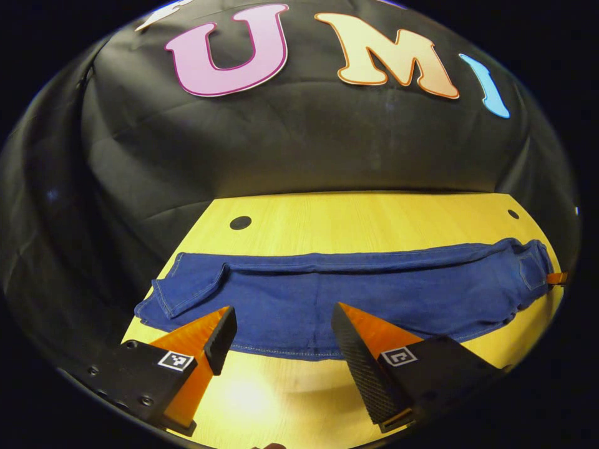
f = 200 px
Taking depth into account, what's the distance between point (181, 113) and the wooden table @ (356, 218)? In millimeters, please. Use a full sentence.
The real-world distance between point (181, 113) and the wooden table @ (356, 218) is approximately 505 millimeters.
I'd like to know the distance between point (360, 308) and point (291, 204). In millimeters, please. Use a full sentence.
Measured in 3D, the distance from point (360, 308) to point (291, 204) is 344 millimeters.
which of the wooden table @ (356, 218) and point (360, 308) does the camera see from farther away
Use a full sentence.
When the wooden table @ (356, 218) and point (360, 308) are compared by camera distance, the farther is the wooden table @ (356, 218).
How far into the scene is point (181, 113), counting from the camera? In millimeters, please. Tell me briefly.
Point (181, 113) appears at a camera distance of 347 millimeters.
